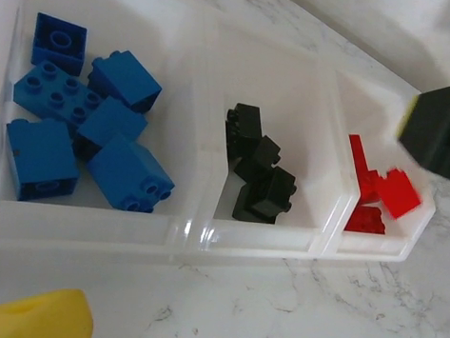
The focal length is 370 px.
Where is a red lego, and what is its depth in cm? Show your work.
Location: (366, 177)
Opposite edges: (361, 140), (370, 203)
Size in the image = sqrt((370 - 361)^2 + (203 - 140)^2) = 64 px
Real size: about 6.7 cm
Distance from the camera = focal length * real size / size in the image = 370 * 6.7 / 64 = 38.7 cm
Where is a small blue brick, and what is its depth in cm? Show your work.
Location: (41, 156)
Opposite edges: (37, 123), (48, 196)
Size in the image = sqrt((48 - 37)^2 + (196 - 123)^2) = 74 px
Real size: about 4.5 cm
Distance from the camera = focal length * real size / size in the image = 370 * 4.5 / 74 = 22.5 cm
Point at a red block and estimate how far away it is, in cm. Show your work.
Location: (401, 197)
Opposite edges: (386, 176), (408, 211)
Size in the image = sqrt((408 - 386)^2 + (211 - 176)^2) = 41 px
Real size: about 4.0 cm
Distance from the camera = focal length * real size / size in the image = 370 * 4.0 / 41 = 36.1 cm
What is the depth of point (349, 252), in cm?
33.5
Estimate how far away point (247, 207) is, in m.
0.294
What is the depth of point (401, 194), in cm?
36.2
